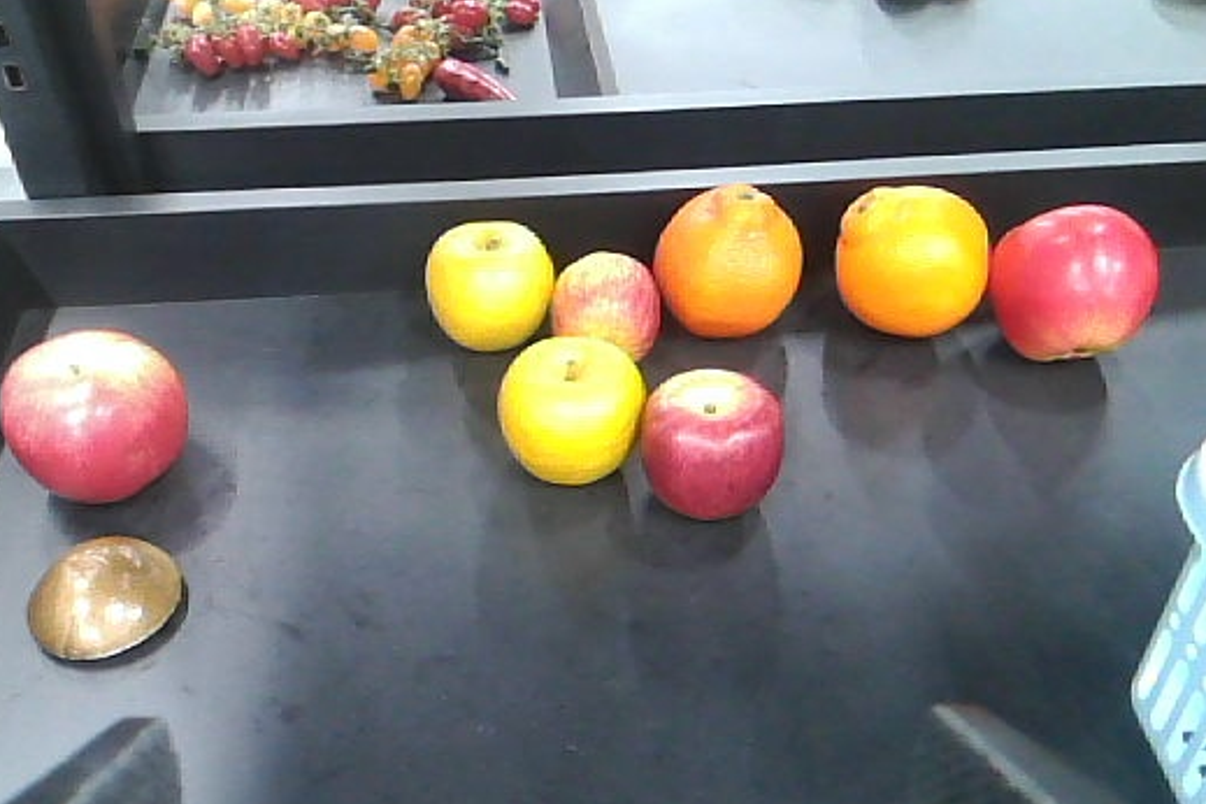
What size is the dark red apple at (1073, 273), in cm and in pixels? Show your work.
Physical span ≈ 8.8 cm
Edges: (1073, 205), (1073, 356)
Apparent span = 356 - 205 = 151 px
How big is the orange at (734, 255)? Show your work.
Physical span ≈ 9.2 cm
Edges: (674, 316), (782, 208)
Apparent span = √((782 - 674)² + (316 - 208)²) = 153 px
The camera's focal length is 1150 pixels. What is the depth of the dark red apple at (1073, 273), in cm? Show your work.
Distance from the camera = focal length × physical span / apparent span = 1150 × 8.8 / 151 = 67.0 cm
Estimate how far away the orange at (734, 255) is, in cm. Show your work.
Distance from the camera = focal length × physical span / apparent span = 1150 × 9.2 / 153 = 69.2 cm
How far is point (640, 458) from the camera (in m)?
0.666
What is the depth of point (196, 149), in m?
0.804
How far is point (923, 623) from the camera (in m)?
0.579
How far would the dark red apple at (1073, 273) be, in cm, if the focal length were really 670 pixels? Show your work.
Distance from the camera = focal length × physical span / apparent span = 670 × 8.8 / 151 = 39.0 cm
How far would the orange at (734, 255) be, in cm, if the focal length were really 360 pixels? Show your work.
Distance from the camera = focal length × physical span / apparent span = 360 × 9.2 / 153 = 21.6 cm
